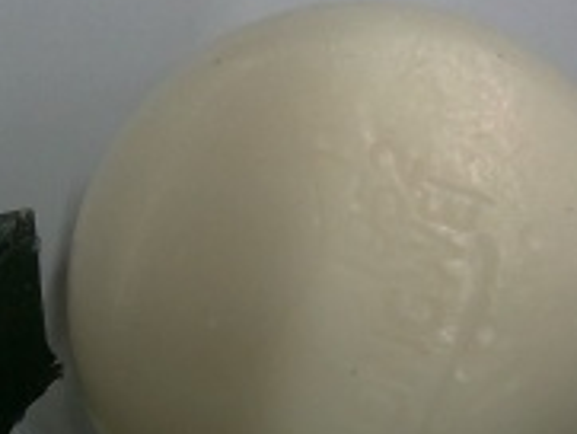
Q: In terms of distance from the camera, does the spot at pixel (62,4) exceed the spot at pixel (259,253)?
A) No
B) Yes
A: B
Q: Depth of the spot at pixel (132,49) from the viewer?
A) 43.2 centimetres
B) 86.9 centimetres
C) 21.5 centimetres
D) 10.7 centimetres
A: D
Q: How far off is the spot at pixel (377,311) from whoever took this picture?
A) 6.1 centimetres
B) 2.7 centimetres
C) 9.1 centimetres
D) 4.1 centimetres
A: A
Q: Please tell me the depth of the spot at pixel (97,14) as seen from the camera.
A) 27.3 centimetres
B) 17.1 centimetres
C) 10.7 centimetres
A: C
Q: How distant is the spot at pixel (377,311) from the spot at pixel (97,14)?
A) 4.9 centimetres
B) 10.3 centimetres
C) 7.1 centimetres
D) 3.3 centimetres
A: C
